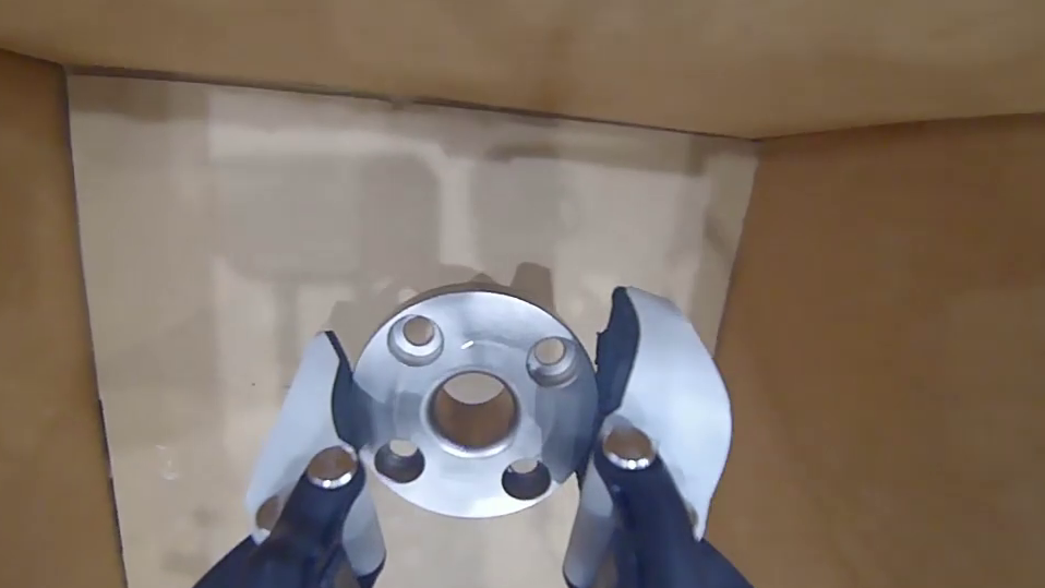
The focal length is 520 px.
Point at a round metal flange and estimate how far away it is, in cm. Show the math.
Position in the image: (461, 347)
Edges: (368, 417), (595, 386)
Span in the image = sqrt((595 - 368)^2 + (417 - 386)^2) = 229 px
Real span: about 4.9 cm
Distance from the camera = focal length * real span / span in the image = 520 * 4.9 / 229 = 11.1 cm
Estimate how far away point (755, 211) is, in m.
0.166
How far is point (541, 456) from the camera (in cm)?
11.3
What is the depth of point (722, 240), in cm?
17.2
